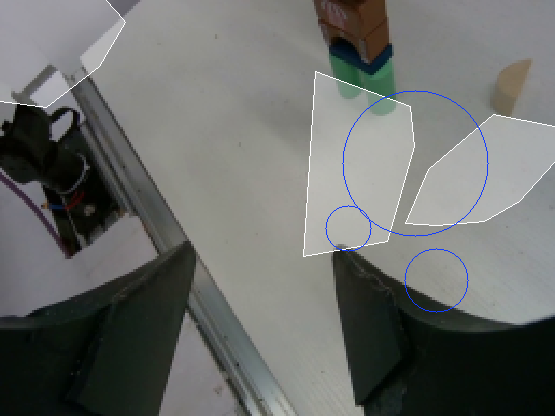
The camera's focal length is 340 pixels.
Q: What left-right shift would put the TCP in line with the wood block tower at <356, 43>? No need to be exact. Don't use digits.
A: right: eight centimetres
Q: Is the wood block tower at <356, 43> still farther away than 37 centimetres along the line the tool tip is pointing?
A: no
